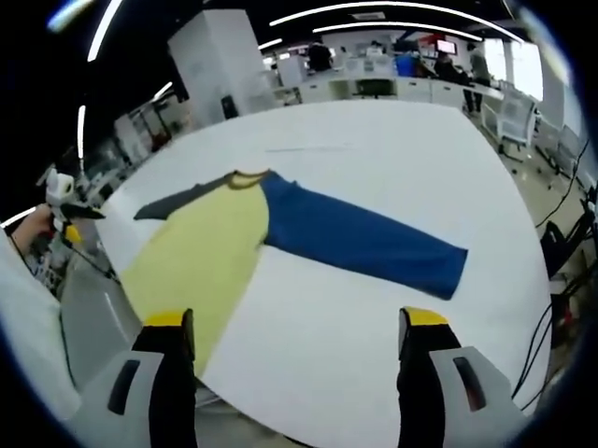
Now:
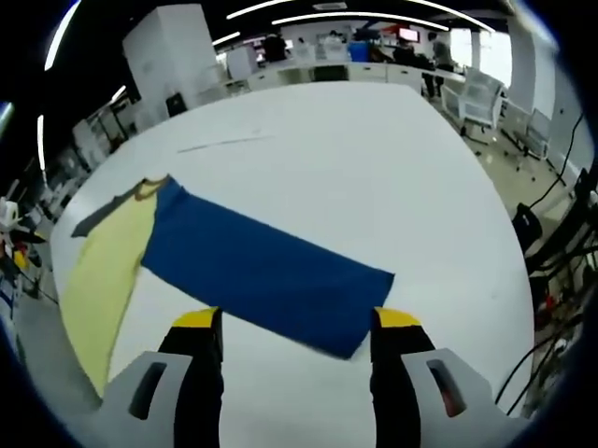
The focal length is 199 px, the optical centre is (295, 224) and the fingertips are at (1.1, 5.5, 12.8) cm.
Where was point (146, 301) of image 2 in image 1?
[278, 274]
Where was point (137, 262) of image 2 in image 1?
[260, 241]
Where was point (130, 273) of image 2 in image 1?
[252, 250]
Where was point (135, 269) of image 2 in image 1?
[257, 247]
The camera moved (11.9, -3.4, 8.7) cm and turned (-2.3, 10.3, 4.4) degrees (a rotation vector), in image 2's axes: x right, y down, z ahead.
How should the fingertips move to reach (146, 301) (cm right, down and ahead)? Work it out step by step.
Match in image 1: (278, 274)
Lens distortion: too large to triangulate
Estimated depth ~ 18.6 cm
Right of the camera ~ -19.1 cm
Down from the camera ~ 9.9 cm
From the fingertips = (right, down, depth) - fingertips = (-19.1, 9.9, 18.6) - (1.1, 5.5, 12.8) = (-20.2, 4.4, 5.8) cm
Would closing now pinch that exact spot? no
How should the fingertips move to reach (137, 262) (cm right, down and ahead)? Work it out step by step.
Match in image 1: (260, 241)
Lens distortion: too large to triangulate
Estimated depth ~ 21.9 cm
Right of the camera ~ -23.1 cm
Down from the camera ~ 5.6 cm
From the fingertips = (right, down, depth) - fingertips = (-23.1, 5.6, 21.9) - (1.1, 5.5, 12.8) = (-24.2, 0.1, 9.1) cm
Would closing now pinch that exact spot? no
